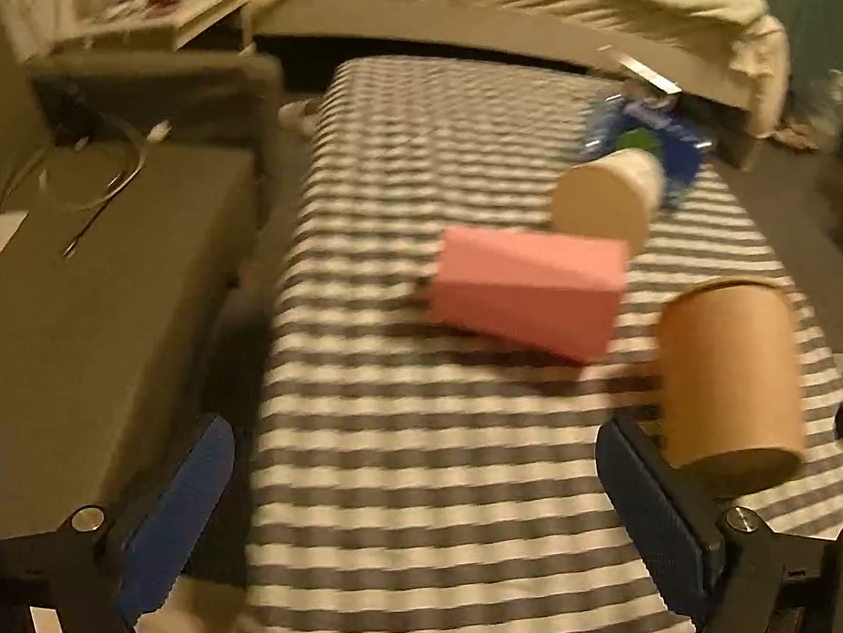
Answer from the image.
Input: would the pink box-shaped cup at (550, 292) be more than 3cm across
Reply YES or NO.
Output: YES
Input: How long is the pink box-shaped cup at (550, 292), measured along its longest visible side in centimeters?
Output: 9.1
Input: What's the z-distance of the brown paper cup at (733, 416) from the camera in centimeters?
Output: 16.5
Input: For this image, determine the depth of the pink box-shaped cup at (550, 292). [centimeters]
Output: 22.5
